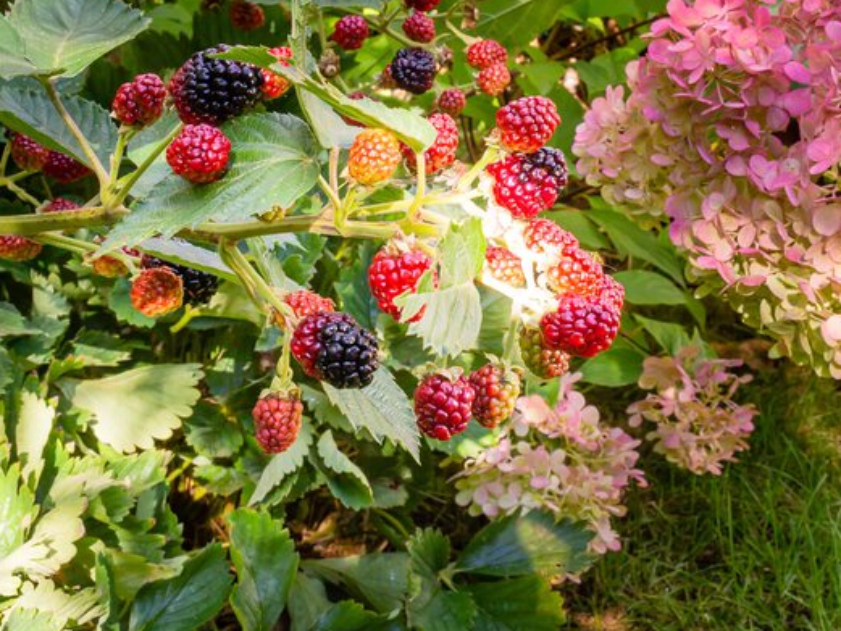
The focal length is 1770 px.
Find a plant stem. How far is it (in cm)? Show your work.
Pixel: (75, 131)
Edges: (42, 76), (107, 184)
Size in pixels = sqrt((107 - 42)**2 + (184 - 76)**2) = 126 px
True size ~ 3.6 cm
Distance from the camera = focal length * true size / size in pixels = 1770 * 3.6 / 126 = 50.6 cm
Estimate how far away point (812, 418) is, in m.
0.942
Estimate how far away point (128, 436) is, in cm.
74.1
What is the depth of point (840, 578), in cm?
83.0
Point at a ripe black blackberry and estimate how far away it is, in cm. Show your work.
Pixel: (215, 87)
Edges: (171, 94), (263, 79)
Size in pixels = sqrt((263 - 171)**2 + (94 - 79)**2) = 93 px
True size ~ 2.5 cm
Distance from the camera = focal length * true size / size in pixels = 1770 * 2.5 / 93 = 47.6 cm
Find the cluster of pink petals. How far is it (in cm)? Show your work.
Pixel: (556, 467)
Edges: (465, 467), (641, 472)
Size in pixels = sqrt((641 - 465)**2 + (472 - 467)**2) = 176 px
True size ~ 7.9 cm
Distance from the camera = focal length * true size / size in pixels = 1770 * 7.9 / 176 = 79.4 cm
